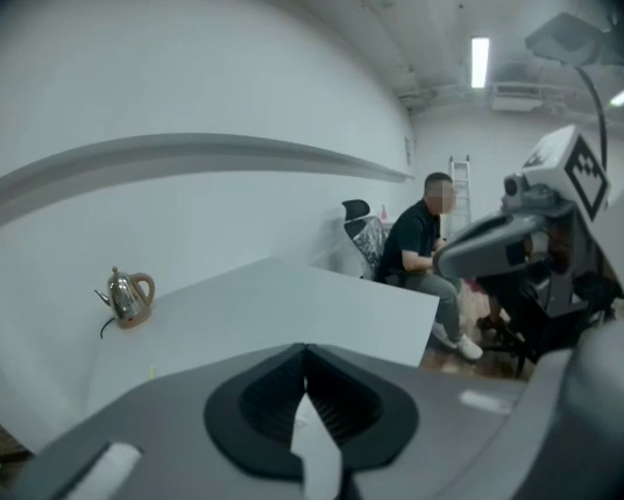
The spot at column 233, row 213 is at a depth of 91.5 centimetres.
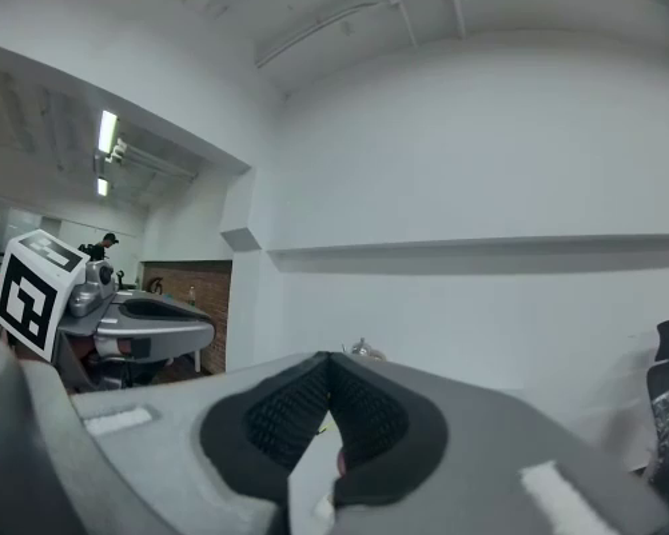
The spot at column 281, row 263 is at a depth of 145.7 centimetres.
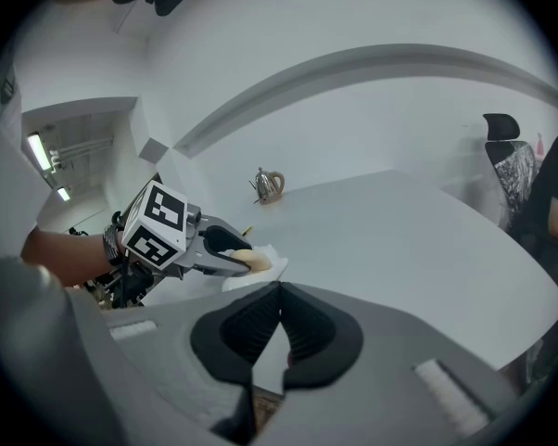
The spot at column 401, row 286 is at a depth of 17.6 centimetres.
